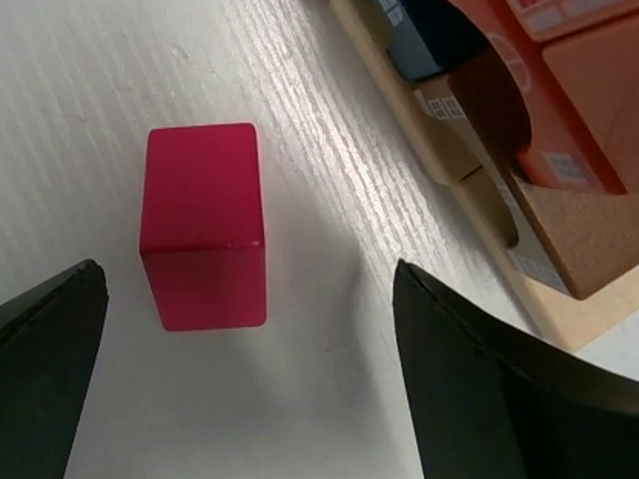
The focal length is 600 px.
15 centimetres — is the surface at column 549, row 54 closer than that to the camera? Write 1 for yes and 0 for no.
1
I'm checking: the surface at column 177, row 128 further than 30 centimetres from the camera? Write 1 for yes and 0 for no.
0
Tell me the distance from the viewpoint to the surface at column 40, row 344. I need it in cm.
approximately 10.6 centimetres
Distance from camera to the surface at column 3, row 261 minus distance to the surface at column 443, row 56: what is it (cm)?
approximately 3.7 centimetres
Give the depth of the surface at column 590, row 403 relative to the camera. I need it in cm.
approximately 7.0 centimetres
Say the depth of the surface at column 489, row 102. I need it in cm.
approximately 12.8 centimetres
